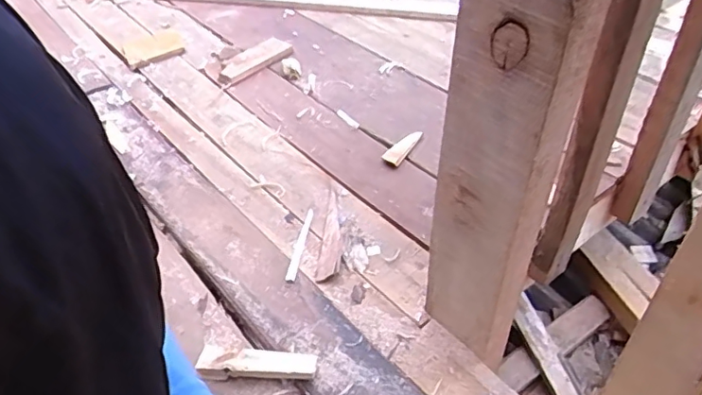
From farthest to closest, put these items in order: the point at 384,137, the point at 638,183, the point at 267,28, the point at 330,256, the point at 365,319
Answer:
the point at 267,28
the point at 384,137
the point at 638,183
the point at 330,256
the point at 365,319

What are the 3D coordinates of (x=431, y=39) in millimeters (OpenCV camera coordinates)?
(179, -350, 1237)

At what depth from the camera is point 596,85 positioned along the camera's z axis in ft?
1.867

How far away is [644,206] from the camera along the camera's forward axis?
0.848m

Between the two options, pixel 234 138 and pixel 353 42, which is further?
pixel 353 42

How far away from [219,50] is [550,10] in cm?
94.0

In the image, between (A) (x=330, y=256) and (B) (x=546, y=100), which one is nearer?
(B) (x=546, y=100)

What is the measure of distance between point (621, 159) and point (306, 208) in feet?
1.544

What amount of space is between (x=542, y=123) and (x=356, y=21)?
97.2 centimetres

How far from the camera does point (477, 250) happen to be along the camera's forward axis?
516 mm

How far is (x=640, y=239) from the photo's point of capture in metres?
1.232

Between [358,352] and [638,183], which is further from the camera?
[638,183]

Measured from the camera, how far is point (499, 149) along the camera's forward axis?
1.423ft

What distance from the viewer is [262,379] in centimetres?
57.8

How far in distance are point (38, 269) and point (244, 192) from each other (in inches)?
27.70

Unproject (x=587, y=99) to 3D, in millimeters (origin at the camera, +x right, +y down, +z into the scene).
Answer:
(247, -102, 582)

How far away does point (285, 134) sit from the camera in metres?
0.927

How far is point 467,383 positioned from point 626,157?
0.453m

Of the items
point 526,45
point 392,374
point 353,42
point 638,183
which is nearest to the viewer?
point 526,45

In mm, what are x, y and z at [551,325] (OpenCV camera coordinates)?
(360, 231, 1008)

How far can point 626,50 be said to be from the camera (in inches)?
21.26

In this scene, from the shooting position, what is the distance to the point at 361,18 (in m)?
1.305

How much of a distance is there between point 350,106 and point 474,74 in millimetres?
593
